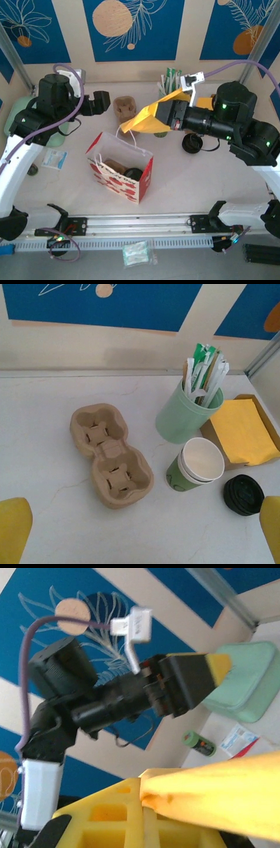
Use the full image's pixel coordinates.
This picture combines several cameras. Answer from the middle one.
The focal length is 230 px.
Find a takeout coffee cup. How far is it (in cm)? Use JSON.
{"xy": [197, 465], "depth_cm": 43.1}
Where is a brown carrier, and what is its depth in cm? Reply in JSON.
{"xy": [109, 456], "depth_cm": 43.5}
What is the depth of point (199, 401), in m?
0.55
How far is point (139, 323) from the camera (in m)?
0.58
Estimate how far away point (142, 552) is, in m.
0.43
